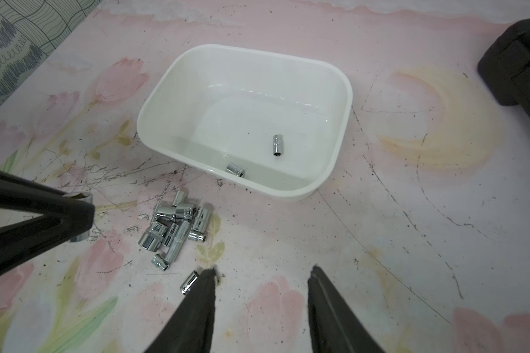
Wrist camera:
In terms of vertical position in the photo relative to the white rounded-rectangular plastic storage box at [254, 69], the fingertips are further down.
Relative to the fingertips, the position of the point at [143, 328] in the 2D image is lower.
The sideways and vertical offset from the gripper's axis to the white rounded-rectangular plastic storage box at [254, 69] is 0.8cm to the left and 5.6cm up.
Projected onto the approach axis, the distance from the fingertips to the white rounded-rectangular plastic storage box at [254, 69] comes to 26.3cm.
